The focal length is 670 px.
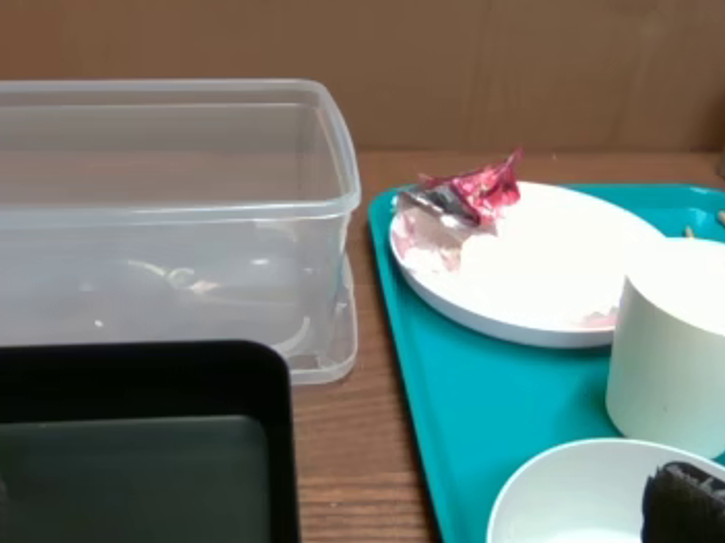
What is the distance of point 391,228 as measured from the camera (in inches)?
17.46

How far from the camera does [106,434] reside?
1.018 ft

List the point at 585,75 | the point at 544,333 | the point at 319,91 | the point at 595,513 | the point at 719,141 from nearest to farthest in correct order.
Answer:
1. the point at 595,513
2. the point at 544,333
3. the point at 319,91
4. the point at 585,75
5. the point at 719,141

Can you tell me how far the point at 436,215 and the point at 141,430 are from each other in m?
0.216

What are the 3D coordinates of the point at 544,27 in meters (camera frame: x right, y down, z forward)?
(0.156, -0.210, 0.579)

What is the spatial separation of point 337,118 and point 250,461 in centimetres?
19.8

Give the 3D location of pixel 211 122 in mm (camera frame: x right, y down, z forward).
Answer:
(-102, -101, 447)

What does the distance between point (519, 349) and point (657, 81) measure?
1.208 feet

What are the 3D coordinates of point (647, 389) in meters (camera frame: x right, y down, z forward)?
(0.125, 0.051, 0.301)

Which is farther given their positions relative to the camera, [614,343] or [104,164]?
[104,164]

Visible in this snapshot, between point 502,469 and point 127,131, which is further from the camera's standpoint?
point 127,131

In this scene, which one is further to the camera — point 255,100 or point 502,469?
point 255,100

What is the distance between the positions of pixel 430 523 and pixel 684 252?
0.168 meters

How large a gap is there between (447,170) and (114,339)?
0.357 meters

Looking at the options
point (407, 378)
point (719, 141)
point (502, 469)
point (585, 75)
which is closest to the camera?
point (502, 469)

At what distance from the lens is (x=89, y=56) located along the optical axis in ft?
1.818

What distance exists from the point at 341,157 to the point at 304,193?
0.385ft

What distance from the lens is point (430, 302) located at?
15.70 inches

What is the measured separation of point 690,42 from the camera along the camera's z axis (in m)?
0.601

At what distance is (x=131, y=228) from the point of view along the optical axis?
0.286 m

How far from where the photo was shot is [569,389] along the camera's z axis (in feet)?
1.174

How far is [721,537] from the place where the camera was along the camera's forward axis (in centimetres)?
8.2

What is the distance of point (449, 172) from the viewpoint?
1.939ft
